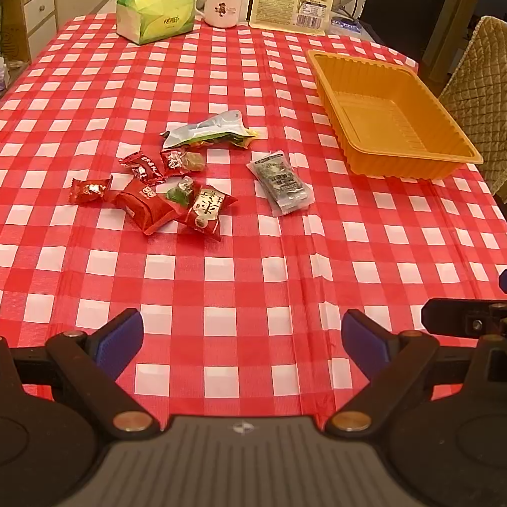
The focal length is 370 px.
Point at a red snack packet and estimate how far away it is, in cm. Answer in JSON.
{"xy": [139, 199], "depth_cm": 36.9}
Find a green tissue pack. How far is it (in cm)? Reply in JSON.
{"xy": [156, 14], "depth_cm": 62.6}
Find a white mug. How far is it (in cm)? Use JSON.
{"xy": [220, 11], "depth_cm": 72.3}
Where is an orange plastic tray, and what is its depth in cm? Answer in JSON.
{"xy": [390, 122], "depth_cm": 58.9}
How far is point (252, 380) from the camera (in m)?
0.293
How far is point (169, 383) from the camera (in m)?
0.280
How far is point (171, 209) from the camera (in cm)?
39.1
